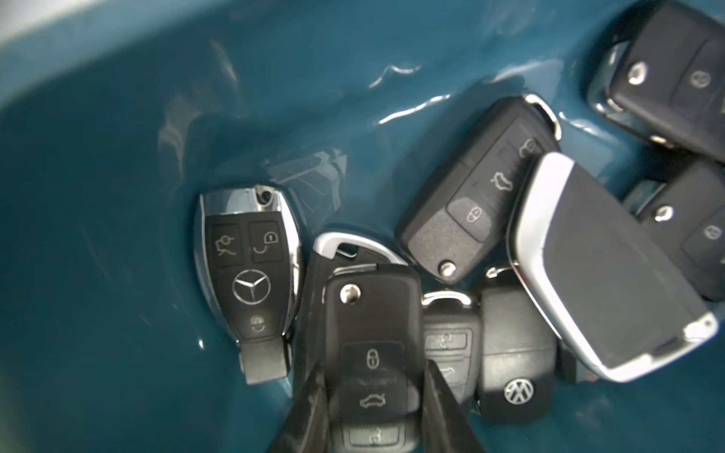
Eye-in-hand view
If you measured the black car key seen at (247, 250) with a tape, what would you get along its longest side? approx. 69 mm
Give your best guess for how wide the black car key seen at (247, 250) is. approx. 33 mm
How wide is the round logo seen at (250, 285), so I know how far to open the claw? approx. 13 mm
